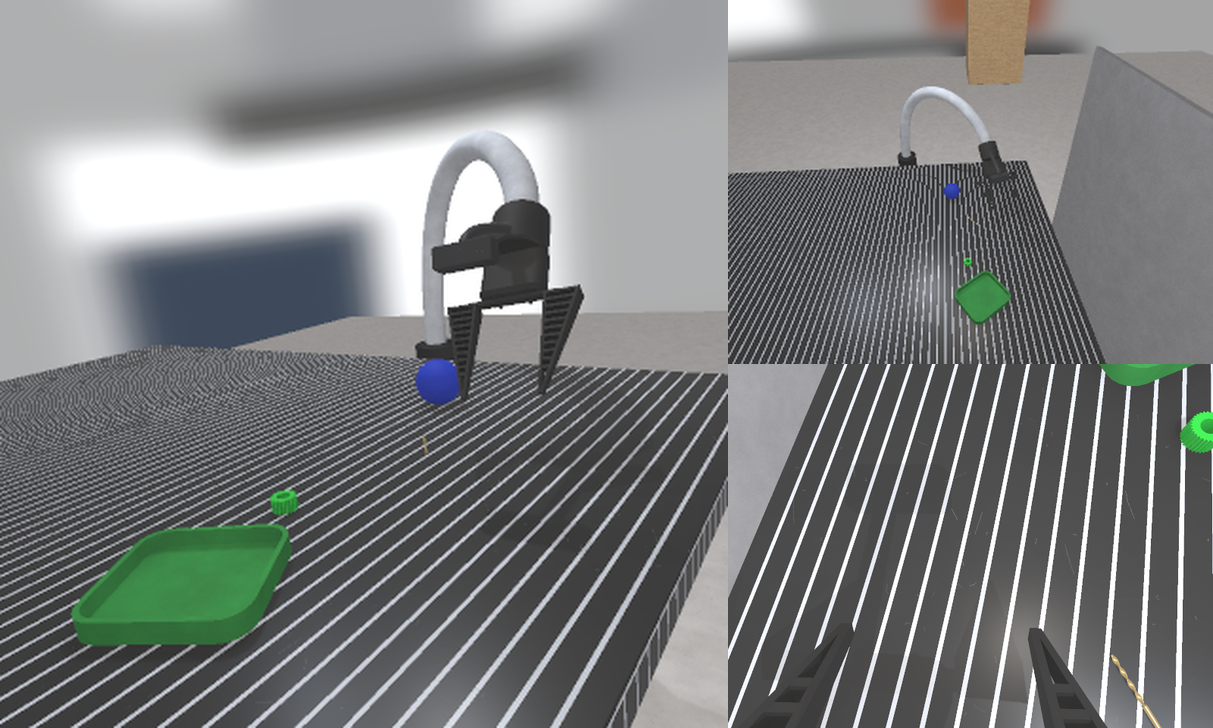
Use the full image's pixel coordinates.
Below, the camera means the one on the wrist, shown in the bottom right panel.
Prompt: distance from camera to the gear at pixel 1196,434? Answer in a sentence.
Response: The z-distance from the camera to the gear at pixel 1196,434 is 20.7 cm.

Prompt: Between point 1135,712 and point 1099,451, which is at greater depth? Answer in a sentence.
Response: Between point 1135,712 and point 1099,451, the object deeper in the scene is point 1099,451.

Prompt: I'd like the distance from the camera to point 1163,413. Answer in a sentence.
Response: Point 1163,413 is at a depth of 22.9 cm.

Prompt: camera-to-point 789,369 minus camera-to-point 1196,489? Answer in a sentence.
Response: Subtracting the depth of point 1196,489 from that of point 789,369 gives 28.1 cm.

